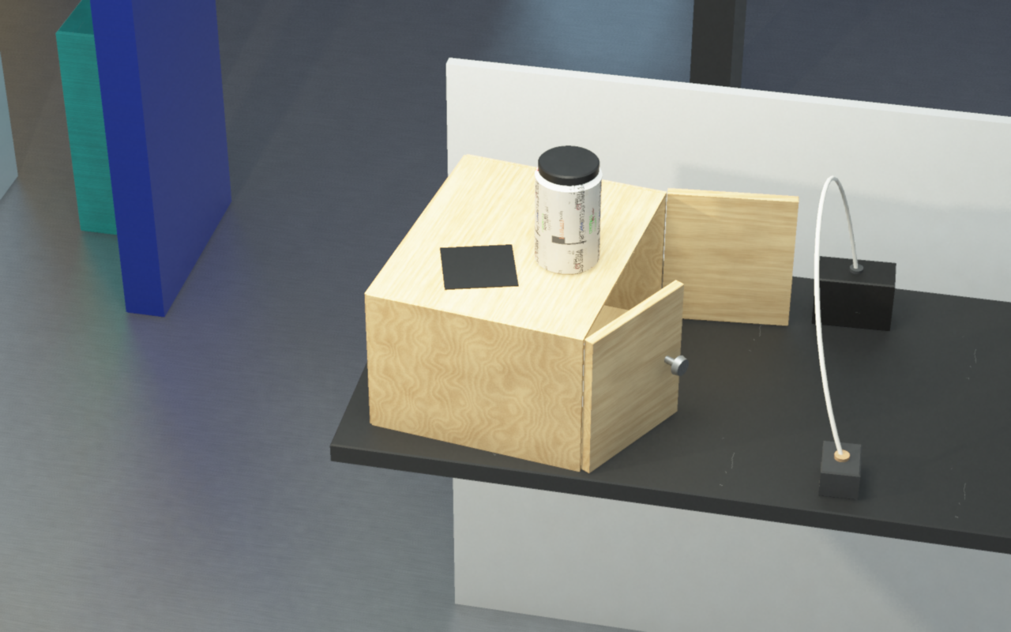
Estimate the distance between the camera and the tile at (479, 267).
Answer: 9.8 ft
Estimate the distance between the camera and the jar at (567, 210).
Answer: 9.6 ft
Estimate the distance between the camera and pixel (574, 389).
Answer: 9.6 ft
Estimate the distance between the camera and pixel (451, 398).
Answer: 9.8 ft
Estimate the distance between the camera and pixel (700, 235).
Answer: 10.5 ft
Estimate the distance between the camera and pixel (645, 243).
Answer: 10.5 ft
